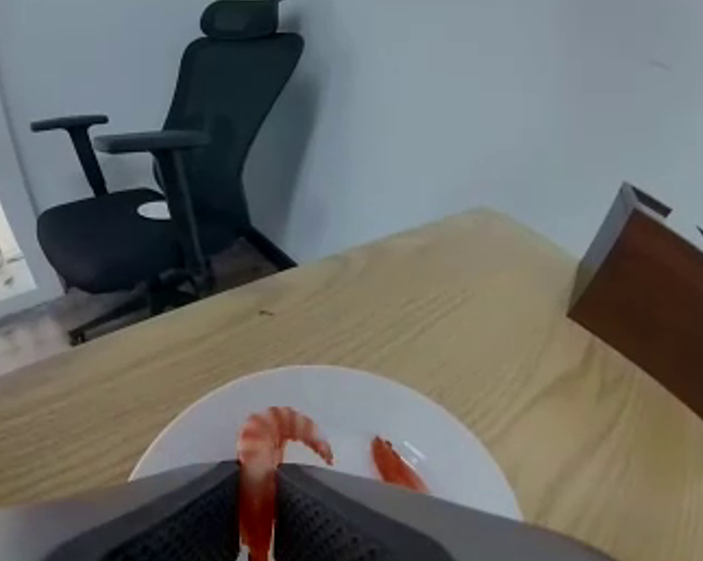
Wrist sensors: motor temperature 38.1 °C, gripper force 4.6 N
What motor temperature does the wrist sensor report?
38.1 °C
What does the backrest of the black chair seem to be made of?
Mesh fabric
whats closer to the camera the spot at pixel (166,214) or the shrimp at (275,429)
The shrimp at (275,429) is nearer the lens.
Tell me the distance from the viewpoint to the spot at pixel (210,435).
I'd estimate 4.6 in.
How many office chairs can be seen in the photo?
One
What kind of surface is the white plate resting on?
The plate is on a light wooden table with a visible grain.
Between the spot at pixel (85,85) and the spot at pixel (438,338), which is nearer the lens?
Should be the spot at pixel (438,338).
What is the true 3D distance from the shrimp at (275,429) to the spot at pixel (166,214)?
38.5 in
